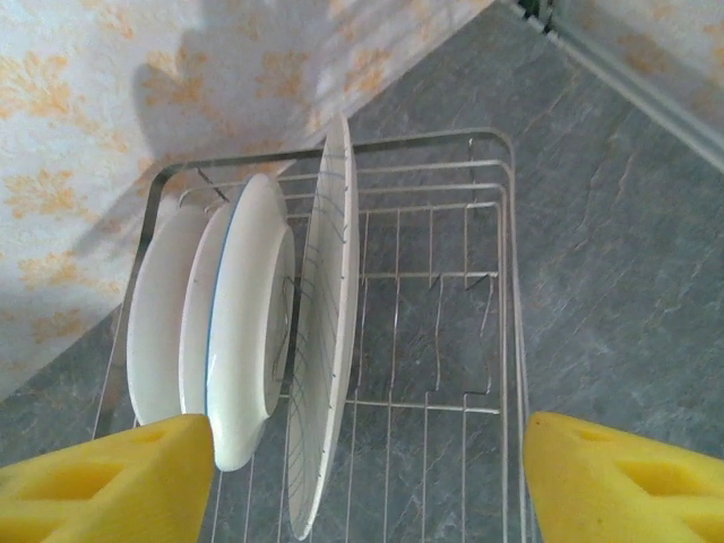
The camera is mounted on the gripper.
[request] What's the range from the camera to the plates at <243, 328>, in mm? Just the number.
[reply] 230
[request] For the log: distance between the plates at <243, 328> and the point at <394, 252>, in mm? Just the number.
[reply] 217
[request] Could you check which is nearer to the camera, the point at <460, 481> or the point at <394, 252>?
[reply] point at <460, 481>
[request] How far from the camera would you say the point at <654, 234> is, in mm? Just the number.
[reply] 359
